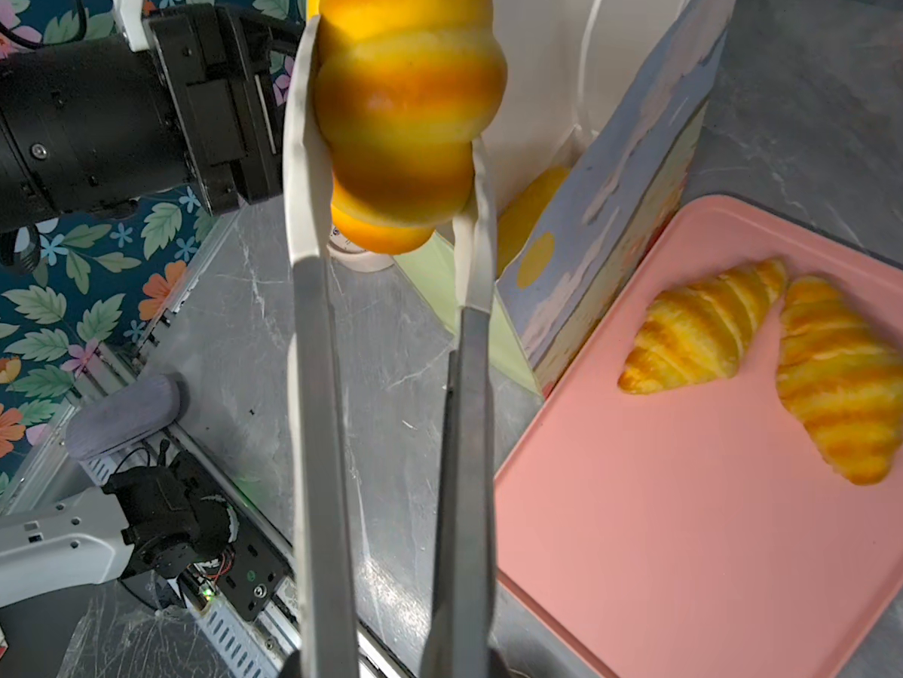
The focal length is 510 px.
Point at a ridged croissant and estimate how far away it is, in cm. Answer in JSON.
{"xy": [701, 323], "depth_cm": 40.3}
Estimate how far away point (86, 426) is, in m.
0.630
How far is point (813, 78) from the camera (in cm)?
46.0
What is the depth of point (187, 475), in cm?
60.2
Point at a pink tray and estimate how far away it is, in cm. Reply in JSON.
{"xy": [691, 546], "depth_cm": 41.4}
